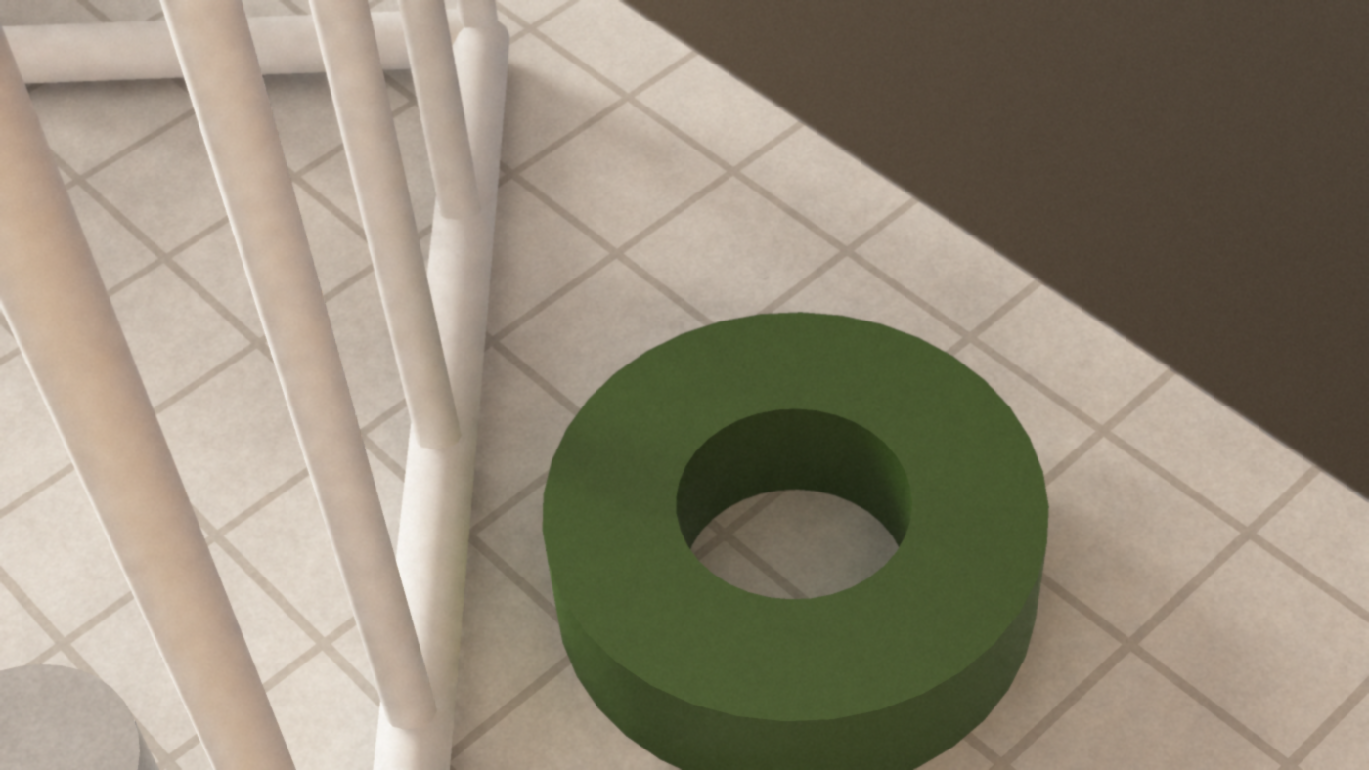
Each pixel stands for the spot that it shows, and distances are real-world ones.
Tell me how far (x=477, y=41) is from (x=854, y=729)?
0.150m

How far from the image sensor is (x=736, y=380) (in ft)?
0.955

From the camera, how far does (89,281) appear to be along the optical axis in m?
0.135

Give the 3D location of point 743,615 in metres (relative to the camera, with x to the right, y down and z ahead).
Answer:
(0.008, 0.030, 0.266)

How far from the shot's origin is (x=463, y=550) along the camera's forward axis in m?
0.288

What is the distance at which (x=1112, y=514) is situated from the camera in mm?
296

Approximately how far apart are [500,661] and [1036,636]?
0.245 feet

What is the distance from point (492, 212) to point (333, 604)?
73 mm

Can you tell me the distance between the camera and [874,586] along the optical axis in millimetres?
268

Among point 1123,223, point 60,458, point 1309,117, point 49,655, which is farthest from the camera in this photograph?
point 1123,223

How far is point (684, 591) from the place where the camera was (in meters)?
0.269

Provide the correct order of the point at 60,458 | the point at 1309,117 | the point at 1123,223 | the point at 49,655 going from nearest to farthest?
the point at 49,655 < the point at 60,458 < the point at 1309,117 < the point at 1123,223

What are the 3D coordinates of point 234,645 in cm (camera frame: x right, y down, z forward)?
(-3.7, 2.2, 16.9)

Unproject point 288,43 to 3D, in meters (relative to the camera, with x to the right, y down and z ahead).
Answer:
(-0.069, -0.060, 0.357)

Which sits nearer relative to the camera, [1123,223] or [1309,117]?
[1309,117]

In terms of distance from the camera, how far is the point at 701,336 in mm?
297

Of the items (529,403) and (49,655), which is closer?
(49,655)

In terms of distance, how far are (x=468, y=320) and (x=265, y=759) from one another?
0.452 ft

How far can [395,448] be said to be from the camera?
0.311 meters

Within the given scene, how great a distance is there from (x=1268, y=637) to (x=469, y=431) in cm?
11.7

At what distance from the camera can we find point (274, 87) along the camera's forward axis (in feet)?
1.196

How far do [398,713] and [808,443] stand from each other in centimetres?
7.1
